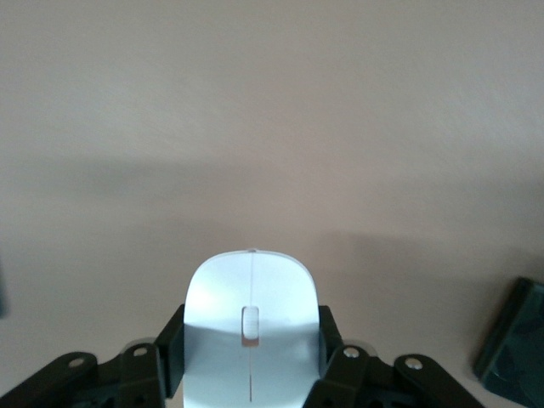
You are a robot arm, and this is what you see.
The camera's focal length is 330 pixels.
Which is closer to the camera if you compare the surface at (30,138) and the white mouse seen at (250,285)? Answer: white mouse seen at (250,285)
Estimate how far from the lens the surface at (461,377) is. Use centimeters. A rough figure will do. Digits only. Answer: 25
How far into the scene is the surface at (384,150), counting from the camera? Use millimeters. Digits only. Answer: 229
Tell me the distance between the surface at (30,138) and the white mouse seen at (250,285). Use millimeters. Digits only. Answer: 253
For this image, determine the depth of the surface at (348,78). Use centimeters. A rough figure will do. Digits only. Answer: 23
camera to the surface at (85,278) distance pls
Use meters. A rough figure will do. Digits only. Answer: 0.28
